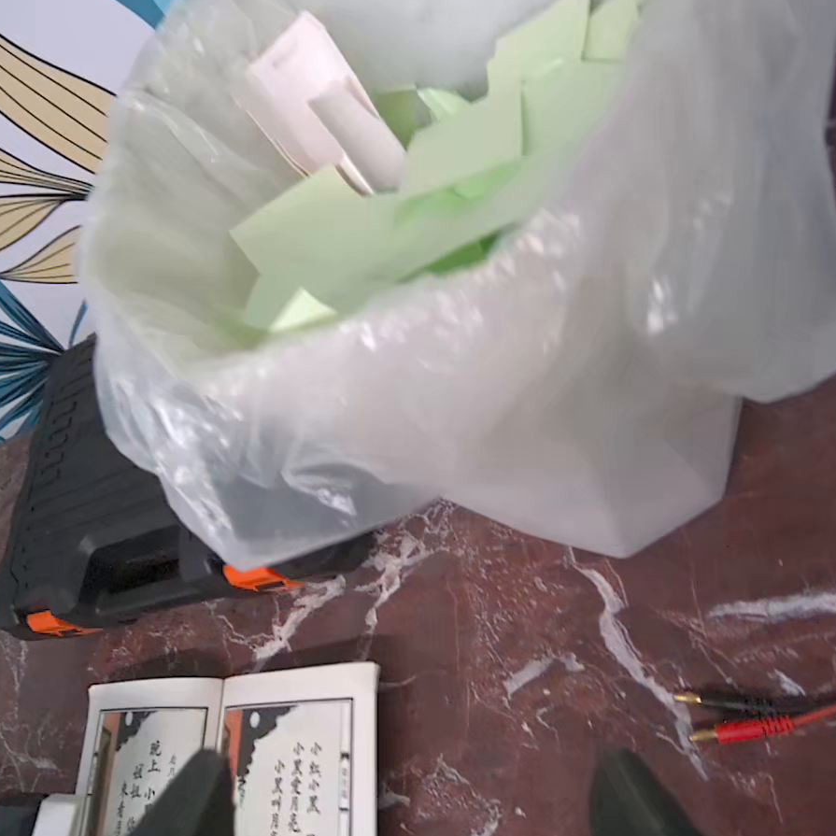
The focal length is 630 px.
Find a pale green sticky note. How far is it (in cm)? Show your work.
Position in the image: (551, 40)
Edges: (488, 83), (588, 15)
Size in the image = sqrt((588 - 488)**2 + (83 - 15)**2) = 121 px
True size ~ 4.9 cm
Distance = focal length * true size / size in the image = 630 * 4.9 / 121 = 25.5 cm
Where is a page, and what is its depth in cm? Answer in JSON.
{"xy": [296, 741], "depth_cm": 43.4}
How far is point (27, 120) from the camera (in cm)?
48.1
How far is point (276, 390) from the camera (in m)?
0.148
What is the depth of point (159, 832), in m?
0.077
